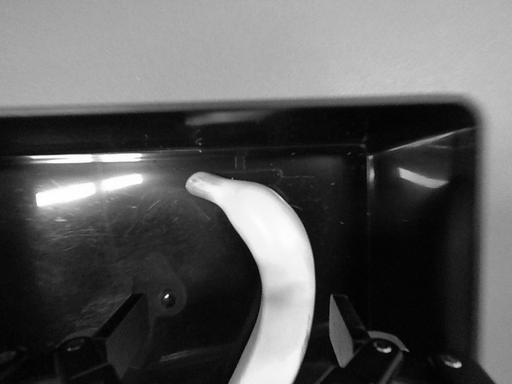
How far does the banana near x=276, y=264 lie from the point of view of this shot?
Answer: 0.184 metres
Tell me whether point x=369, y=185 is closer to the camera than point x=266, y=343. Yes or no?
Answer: no
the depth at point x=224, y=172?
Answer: 0.219 metres
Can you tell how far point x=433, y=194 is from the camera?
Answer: 0.169 metres
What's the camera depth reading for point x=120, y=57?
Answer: 0.211 metres
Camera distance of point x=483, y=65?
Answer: 0.217 metres
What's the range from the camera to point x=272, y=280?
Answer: 0.185 metres
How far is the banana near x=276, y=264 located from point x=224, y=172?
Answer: 0.076 metres
